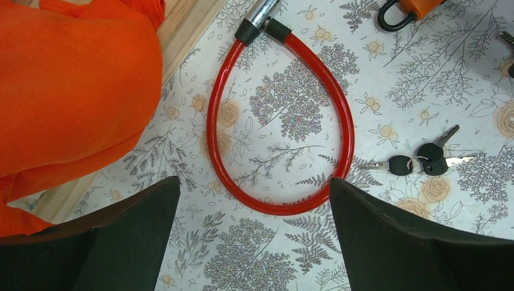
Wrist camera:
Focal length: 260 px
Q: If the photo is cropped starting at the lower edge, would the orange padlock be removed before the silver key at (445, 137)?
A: no
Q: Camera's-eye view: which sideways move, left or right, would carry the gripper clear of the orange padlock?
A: left
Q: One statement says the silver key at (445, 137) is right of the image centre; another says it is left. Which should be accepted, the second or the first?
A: the first
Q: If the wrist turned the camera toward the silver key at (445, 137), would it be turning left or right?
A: right
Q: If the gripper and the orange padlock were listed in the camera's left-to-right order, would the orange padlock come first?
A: no
